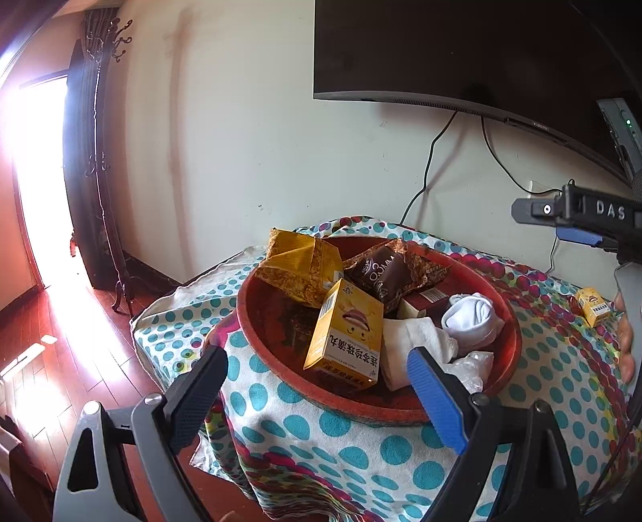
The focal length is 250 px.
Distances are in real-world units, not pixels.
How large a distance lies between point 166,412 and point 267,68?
0.817 metres

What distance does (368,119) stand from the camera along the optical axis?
492mm

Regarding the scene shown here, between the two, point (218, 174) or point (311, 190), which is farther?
point (218, 174)

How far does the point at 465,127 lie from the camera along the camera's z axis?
0.394 m

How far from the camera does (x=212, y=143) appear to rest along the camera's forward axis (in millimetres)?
740

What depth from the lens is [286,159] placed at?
64.2 centimetres

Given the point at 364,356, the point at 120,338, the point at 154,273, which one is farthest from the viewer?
the point at 154,273

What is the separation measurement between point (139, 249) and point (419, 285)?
1861mm

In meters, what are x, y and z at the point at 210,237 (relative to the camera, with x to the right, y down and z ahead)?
(-0.444, -0.164, 0.948)

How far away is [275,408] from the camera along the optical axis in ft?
0.583

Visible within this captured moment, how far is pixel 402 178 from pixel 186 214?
90.9cm

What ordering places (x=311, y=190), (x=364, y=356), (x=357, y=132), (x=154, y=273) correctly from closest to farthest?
(x=364, y=356)
(x=357, y=132)
(x=311, y=190)
(x=154, y=273)

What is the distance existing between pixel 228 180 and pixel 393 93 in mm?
615

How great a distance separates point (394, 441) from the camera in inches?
5.79

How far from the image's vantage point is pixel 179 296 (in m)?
0.539

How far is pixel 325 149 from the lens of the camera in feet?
1.893

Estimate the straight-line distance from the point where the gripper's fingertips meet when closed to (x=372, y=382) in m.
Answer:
0.073

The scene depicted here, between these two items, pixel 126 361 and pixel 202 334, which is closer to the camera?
pixel 202 334

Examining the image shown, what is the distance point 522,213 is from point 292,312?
0.251 meters

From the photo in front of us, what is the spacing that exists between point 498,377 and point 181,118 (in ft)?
3.943

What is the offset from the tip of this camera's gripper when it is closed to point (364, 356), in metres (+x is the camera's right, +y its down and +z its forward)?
(0.036, 0.026, 0.049)

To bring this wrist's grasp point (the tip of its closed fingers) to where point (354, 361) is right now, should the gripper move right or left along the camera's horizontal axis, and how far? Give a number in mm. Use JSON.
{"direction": "right", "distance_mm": 28}

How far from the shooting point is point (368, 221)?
538 mm

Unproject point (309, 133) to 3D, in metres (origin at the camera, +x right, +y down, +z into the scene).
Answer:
(-0.020, -0.379, 0.577)

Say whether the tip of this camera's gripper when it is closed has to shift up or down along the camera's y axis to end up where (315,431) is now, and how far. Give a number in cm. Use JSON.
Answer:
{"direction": "down", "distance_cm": 8.1}

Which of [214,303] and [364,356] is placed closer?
[364,356]

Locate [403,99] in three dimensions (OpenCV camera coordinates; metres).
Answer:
(0.167, -0.343, 0.366)
